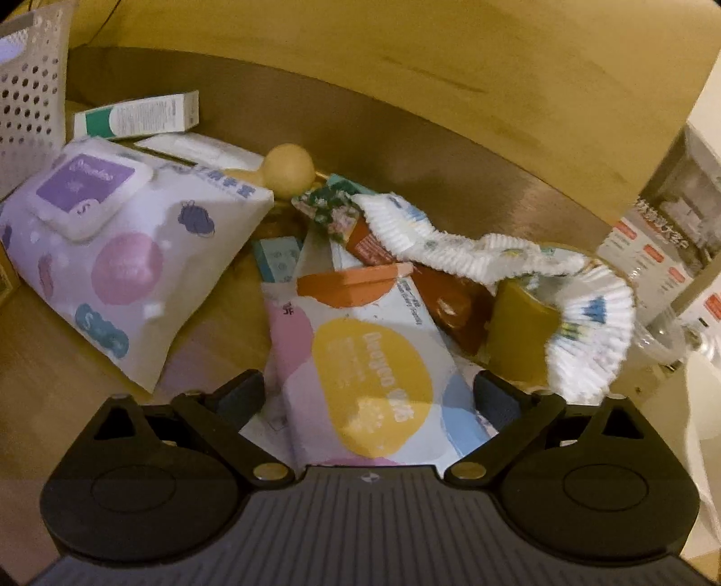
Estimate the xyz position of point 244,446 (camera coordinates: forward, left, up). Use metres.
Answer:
(0.064, 0.027, -0.033)

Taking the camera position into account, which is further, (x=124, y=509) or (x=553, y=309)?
(x=553, y=309)

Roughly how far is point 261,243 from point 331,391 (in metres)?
0.117

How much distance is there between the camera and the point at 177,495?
44 mm

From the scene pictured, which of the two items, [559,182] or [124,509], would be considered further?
[559,182]

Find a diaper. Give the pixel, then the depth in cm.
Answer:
[517, 270], 16.5 cm

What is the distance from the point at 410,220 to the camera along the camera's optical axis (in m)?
0.221

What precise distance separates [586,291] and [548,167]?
0.388 ft

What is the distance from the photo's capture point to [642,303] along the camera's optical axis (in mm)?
281

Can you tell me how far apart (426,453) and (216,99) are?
1.047 ft

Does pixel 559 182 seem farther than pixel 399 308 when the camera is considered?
Yes

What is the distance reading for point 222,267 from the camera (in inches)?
6.93

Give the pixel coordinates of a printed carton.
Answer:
[662, 239]

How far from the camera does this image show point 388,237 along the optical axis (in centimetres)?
21.1

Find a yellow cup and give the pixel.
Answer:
[522, 333]

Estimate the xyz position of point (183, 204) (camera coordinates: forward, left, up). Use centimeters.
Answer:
(16.7, 10.5, 5.1)

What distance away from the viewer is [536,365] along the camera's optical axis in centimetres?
15.7

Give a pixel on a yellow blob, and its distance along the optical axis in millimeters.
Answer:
(374, 378), 140 millimeters

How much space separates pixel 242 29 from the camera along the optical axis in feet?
0.660

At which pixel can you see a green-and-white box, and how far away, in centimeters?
[139,116], 22.7 centimeters

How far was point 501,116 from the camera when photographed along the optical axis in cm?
19.9

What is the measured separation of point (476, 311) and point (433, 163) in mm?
116

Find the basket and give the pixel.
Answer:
(31, 85)
